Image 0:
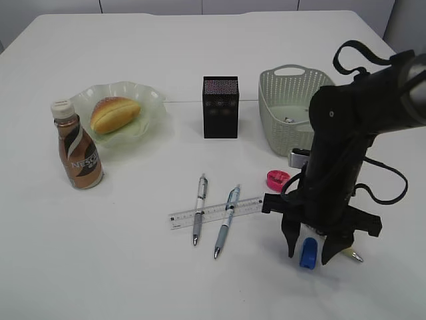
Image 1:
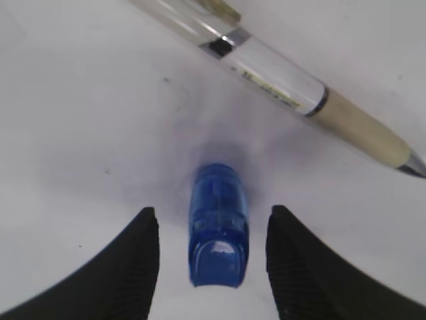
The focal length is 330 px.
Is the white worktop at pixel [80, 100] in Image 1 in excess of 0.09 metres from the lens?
yes
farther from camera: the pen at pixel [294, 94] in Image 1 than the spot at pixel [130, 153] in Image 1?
no
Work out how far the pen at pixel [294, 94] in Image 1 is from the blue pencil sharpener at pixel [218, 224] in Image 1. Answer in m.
It comes to 0.047 metres.
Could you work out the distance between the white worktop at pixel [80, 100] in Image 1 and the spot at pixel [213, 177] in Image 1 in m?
Close to 0.054 metres.
